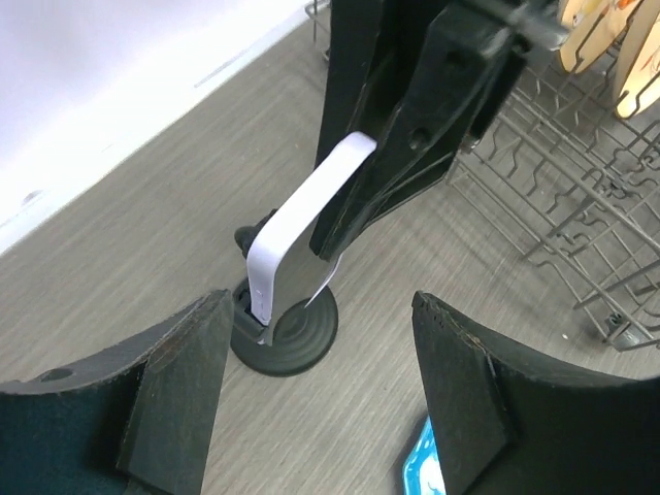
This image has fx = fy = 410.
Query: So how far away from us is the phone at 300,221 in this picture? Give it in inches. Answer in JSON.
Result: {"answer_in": 5.6}
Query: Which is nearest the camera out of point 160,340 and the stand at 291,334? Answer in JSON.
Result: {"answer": "point 160,340"}
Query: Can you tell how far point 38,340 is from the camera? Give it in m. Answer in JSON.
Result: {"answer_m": 0.394}
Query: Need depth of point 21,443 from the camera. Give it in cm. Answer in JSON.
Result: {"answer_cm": 4.9}
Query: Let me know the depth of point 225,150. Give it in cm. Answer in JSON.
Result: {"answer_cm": 49.4}
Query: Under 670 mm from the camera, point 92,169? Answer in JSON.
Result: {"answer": true}
